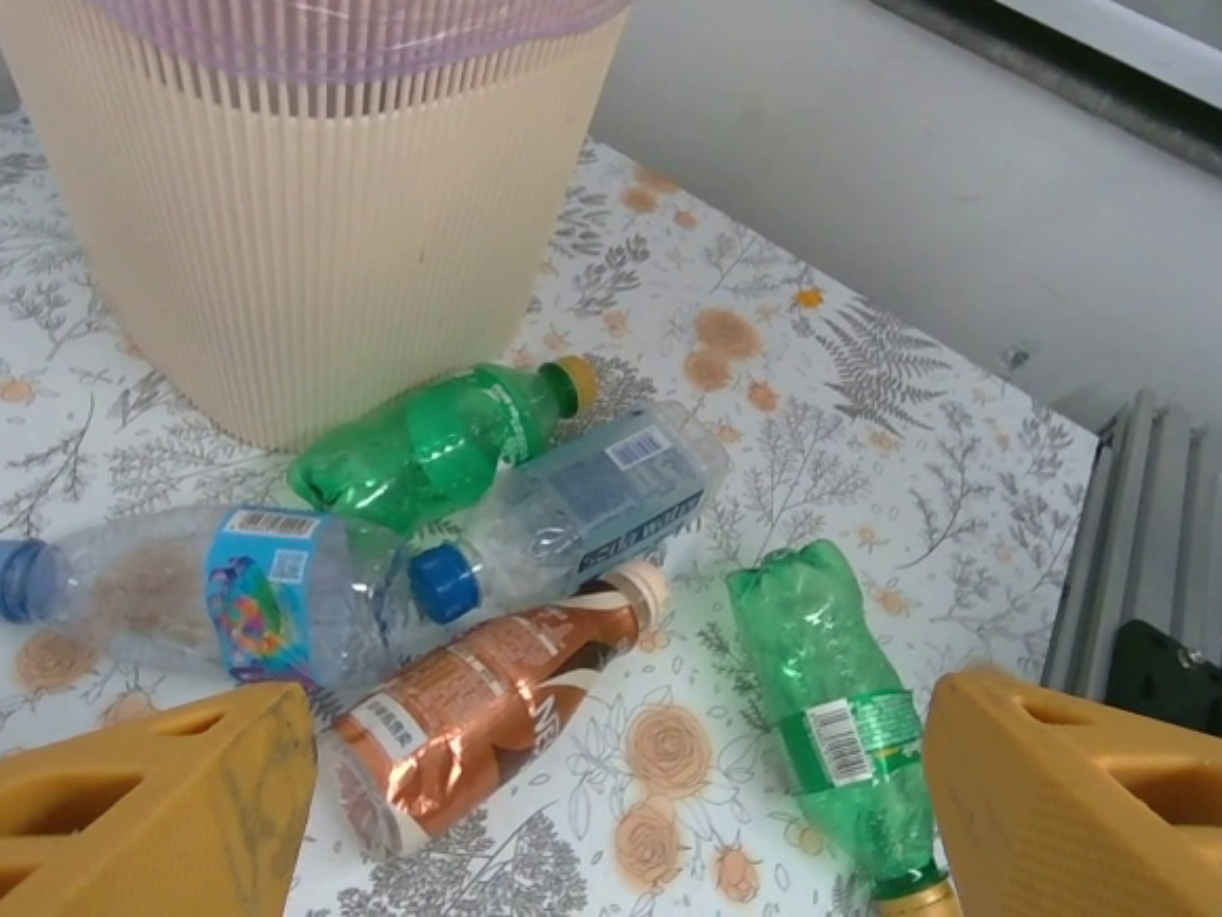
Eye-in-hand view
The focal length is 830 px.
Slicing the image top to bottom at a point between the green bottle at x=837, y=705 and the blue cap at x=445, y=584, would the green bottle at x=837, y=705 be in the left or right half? right
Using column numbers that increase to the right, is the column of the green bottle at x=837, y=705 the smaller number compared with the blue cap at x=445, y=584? no
